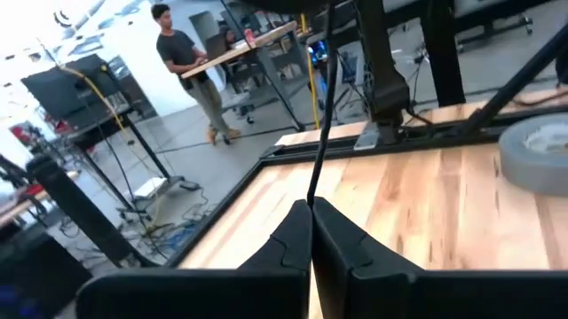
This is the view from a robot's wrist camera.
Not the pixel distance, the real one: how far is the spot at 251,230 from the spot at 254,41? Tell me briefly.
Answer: 2.39 m
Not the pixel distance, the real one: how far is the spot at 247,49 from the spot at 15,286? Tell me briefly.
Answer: 2.50 m
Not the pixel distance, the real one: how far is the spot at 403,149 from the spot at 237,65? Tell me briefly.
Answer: 3.53 m
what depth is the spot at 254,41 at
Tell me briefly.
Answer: 2.62 m.
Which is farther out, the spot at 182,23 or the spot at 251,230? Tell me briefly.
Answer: The spot at 182,23 is further.
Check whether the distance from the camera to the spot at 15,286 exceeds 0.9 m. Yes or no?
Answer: yes
